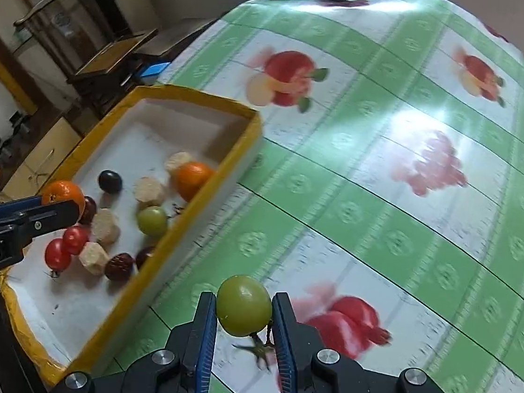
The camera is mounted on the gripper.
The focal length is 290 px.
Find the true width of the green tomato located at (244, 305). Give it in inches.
0.9 inches wide.
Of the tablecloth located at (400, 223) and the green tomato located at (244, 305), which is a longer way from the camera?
My answer is the tablecloth.
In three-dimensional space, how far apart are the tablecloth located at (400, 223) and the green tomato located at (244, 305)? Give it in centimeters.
My estimate is 16.7 centimeters.
